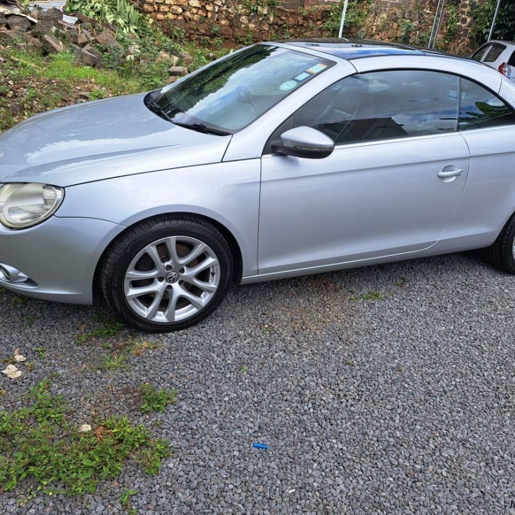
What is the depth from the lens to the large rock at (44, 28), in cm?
885.2
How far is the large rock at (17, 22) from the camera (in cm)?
866.4
